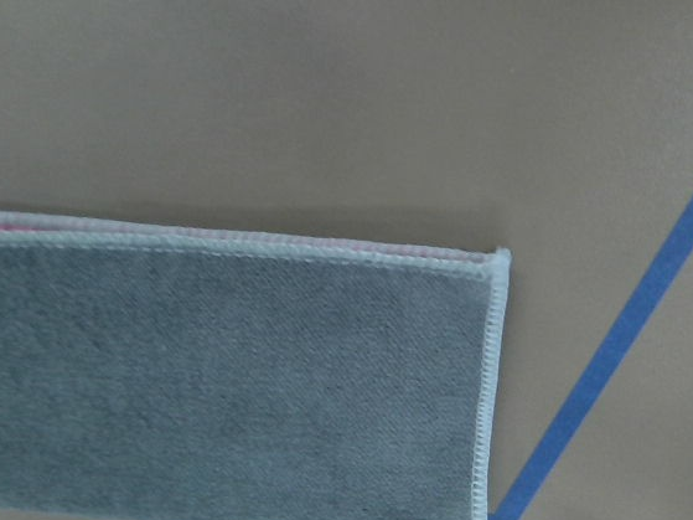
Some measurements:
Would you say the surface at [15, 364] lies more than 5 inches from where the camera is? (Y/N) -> Y
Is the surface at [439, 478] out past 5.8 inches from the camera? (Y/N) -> Y
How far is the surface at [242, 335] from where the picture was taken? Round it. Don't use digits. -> eight inches
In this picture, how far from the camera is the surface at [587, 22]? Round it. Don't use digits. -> seven inches
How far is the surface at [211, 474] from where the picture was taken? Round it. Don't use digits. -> nine inches
